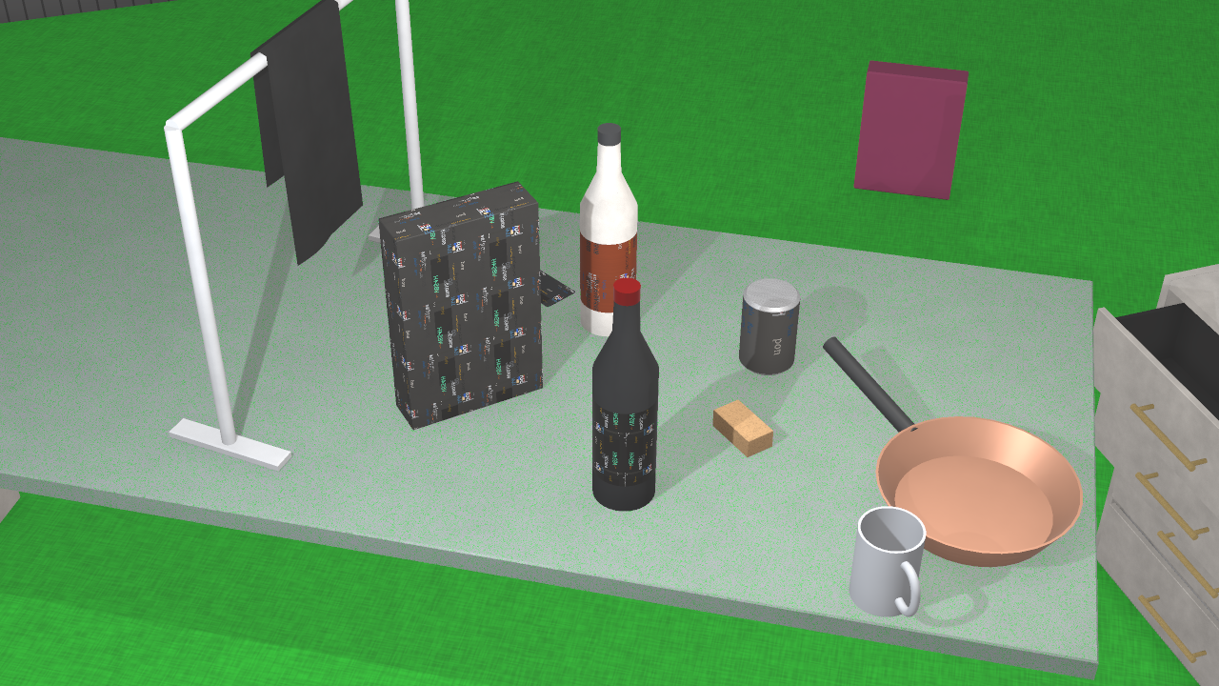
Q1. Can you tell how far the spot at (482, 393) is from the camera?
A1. 2.03 m

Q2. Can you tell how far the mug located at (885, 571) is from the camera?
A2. 1.71 m

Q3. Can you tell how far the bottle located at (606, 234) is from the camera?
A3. 2.06 m

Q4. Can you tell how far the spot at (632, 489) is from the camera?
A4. 1.87 m

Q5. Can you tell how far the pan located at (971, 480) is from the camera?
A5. 1.93 m

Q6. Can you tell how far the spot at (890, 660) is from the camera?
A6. 2.81 m

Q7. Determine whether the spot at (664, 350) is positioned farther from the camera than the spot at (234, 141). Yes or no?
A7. No

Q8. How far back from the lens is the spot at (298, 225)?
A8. 1.96 m

